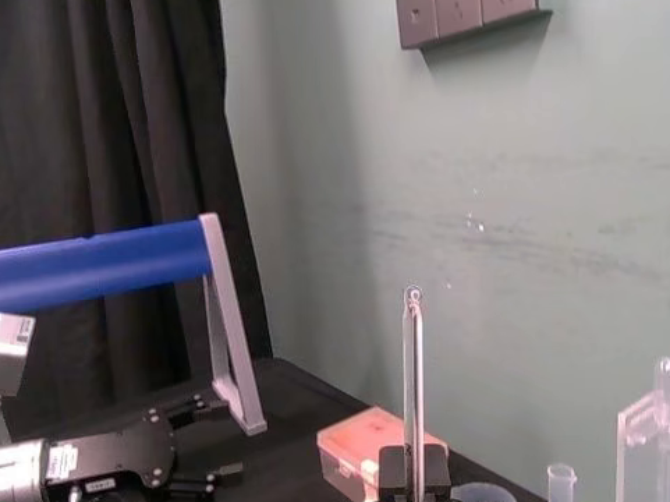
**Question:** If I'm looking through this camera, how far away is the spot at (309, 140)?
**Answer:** 124.4 centimetres

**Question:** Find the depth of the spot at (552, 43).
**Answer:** 69.2 centimetres

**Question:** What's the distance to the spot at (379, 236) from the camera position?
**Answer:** 109.7 centimetres

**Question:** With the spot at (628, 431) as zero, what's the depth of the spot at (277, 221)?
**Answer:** 116.1 centimetres

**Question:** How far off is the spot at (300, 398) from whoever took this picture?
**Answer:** 78.6 centimetres

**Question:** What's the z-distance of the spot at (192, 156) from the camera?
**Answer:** 101.8 centimetres

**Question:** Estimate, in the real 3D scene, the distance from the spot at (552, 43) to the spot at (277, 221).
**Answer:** 89.8 centimetres

